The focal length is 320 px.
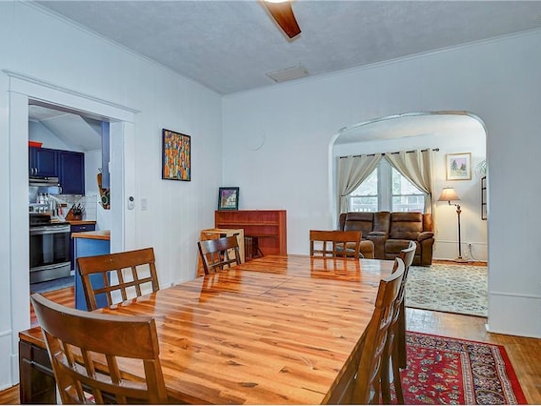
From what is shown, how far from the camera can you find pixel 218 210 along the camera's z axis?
4.28m

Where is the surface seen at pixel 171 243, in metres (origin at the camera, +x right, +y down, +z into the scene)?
(-1.09, 0.45, 3.53)

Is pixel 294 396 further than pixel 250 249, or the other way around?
pixel 250 249

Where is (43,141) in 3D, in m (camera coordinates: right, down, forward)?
(-3.88, -1.05, 5.38)

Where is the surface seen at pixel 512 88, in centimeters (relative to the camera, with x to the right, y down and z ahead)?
(218, -103, 293)

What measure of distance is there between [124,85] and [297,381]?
3.08m

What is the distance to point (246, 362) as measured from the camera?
0.87 m

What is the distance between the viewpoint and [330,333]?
107cm

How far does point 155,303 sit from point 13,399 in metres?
1.43

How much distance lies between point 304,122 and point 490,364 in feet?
9.44

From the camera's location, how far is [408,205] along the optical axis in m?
6.98

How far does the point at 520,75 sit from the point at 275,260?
2739 millimetres

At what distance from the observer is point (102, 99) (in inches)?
109

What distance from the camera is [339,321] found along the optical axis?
1.18 m

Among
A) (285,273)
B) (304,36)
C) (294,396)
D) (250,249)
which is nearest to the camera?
(294,396)

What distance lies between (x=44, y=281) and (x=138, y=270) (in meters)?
2.37

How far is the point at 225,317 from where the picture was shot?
1.22 metres

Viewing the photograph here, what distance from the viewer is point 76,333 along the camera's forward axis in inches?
26.6

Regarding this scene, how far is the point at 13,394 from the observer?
2010 millimetres

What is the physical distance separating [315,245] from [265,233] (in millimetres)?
664

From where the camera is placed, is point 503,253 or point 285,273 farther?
point 503,253

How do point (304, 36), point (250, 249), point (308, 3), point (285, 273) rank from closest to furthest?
1. point (285, 273)
2. point (308, 3)
3. point (304, 36)
4. point (250, 249)

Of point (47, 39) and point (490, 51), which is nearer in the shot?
point (47, 39)
